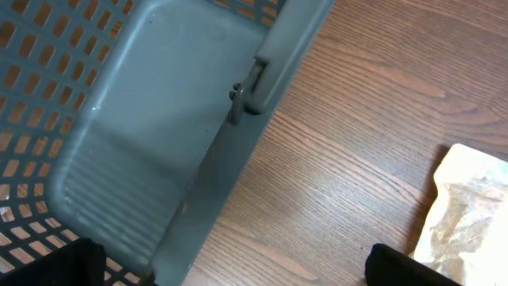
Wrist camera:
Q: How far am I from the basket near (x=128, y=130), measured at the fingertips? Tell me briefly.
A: About 33.9 cm straight-line.
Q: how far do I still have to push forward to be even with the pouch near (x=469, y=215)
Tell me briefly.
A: 17.3 cm in the pointing direction.
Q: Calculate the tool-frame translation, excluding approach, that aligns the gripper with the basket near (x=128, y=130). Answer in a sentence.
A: The gripper should go 14.6 cm to the left and 6.7 cm down.
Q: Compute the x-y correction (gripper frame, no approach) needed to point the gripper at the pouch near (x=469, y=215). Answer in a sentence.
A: The in-plane displacement from the gripper axis to the pouch near (x=469, y=215) amounts to 25.8 cm to the right and 11.8 cm down.
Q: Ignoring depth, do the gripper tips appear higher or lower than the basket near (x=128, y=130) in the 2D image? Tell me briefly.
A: The gripper tips are lower in the 2D image.
